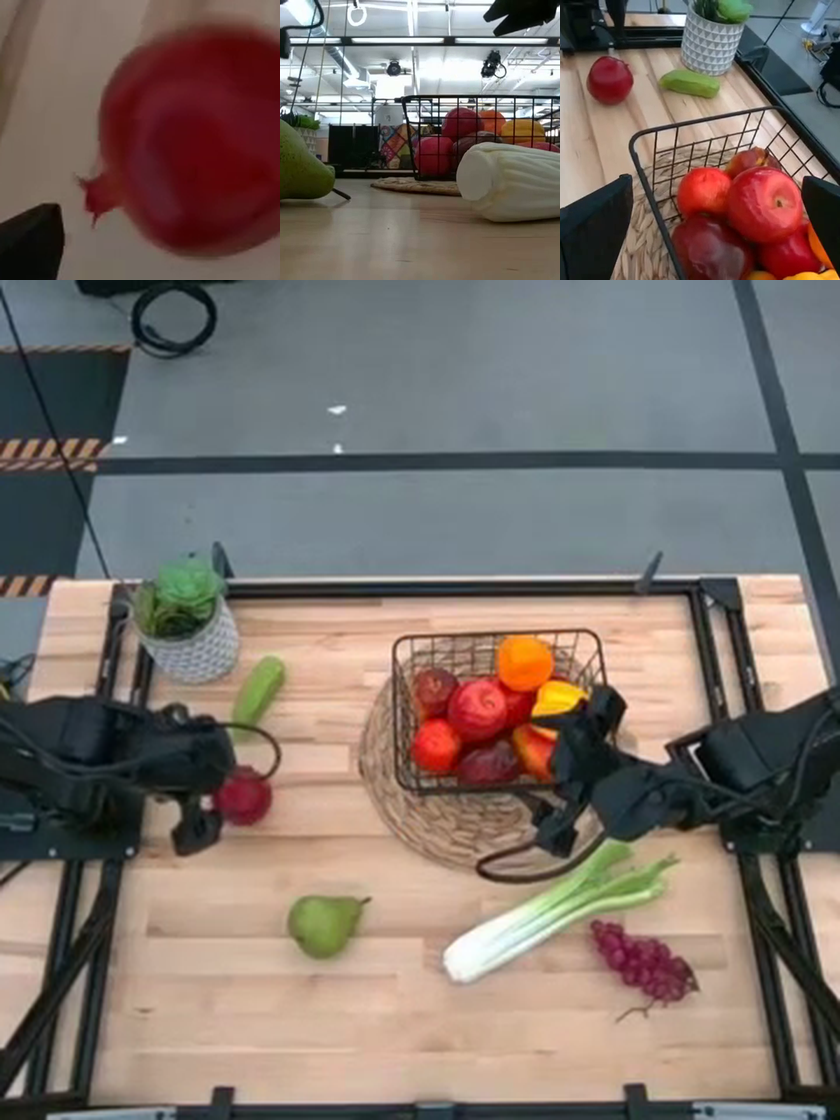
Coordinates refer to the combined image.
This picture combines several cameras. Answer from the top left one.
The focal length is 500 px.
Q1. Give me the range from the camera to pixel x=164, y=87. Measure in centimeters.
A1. 14.0cm

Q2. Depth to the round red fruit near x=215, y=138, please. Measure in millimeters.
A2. 134mm

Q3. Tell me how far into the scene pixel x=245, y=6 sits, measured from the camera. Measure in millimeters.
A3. 207mm

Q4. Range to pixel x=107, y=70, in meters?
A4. 0.217m

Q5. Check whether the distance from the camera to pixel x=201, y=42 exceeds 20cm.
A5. no

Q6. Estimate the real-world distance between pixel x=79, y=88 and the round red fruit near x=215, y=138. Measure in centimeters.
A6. 9.8cm

